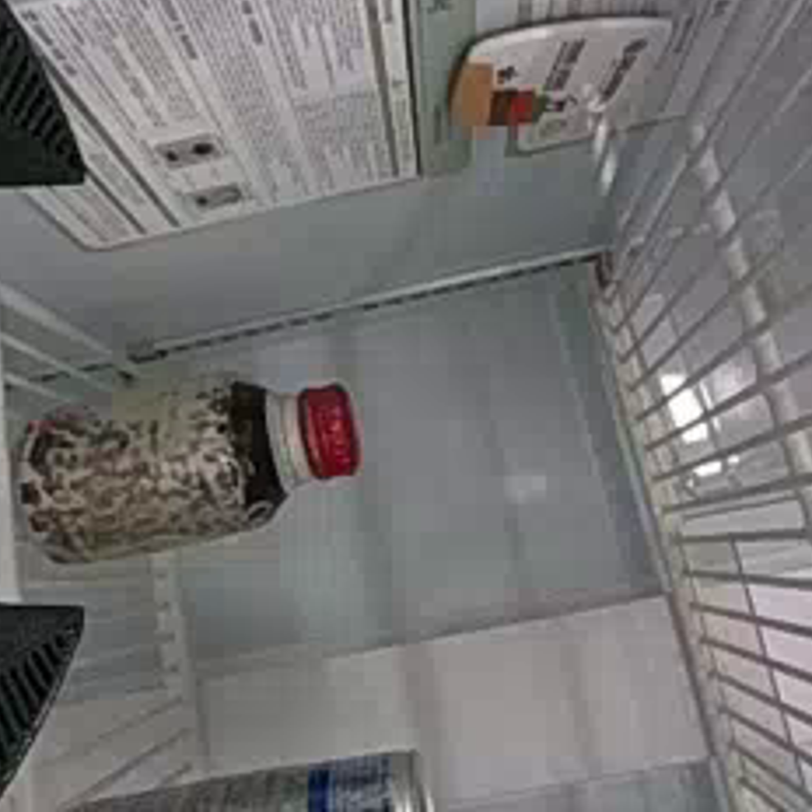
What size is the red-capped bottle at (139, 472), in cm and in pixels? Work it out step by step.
Actual size ≈ 12.9 cm
Edges: (19, 498), (354, 428)
Apparent size = √((354 − 19)² + (498 − 428)²) = 342 px
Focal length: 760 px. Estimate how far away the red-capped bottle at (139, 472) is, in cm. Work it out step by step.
Distance = focal length × actual size / apparent size = 760 × 12.9 / 342 = 28.7 cm
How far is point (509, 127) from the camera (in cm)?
28.2
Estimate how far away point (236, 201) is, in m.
0.303
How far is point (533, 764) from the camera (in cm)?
39.3
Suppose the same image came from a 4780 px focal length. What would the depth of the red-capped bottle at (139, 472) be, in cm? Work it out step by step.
Distance = focal length × actual size / apparent size = 4780 × 12.9 / 342 = 180.3 cm
